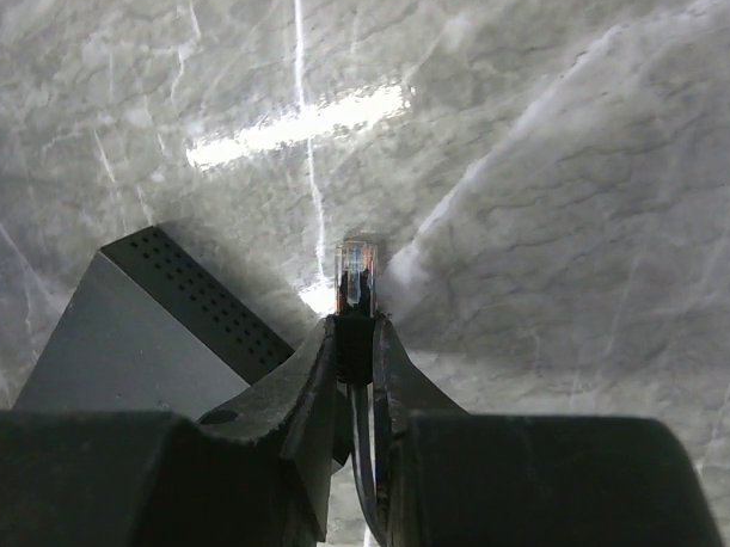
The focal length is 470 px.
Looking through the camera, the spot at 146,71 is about 14.1 centimeters away.
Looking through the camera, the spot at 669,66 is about 10.3 centimeters away.
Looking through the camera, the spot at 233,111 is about 13.8 centimeters away.
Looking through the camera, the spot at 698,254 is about 11.6 centimeters away.
